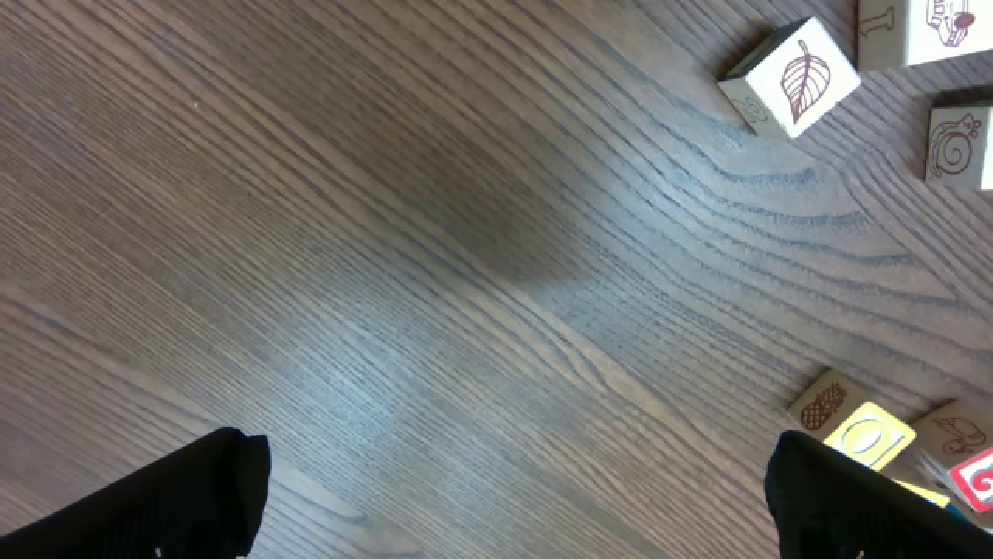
How far do the fingertips need to slide left or right to match up with the number block at (843, 420)? Answer: Best guess: 0.151m to the right.
Give me the side offset to the wooden cube at (792, 79), measured from the fingertips. Answer: Best guess: 0.105m to the right.
Could you work out how far sideways the hand has to go to line up with the snail cube at (959, 154)? Answer: 0.178m to the right, more or less.
Project the fingertip-to-wooden cube at (792, 79) vector onto the approach axis: how long is it? Answer: Close to 0.120m.
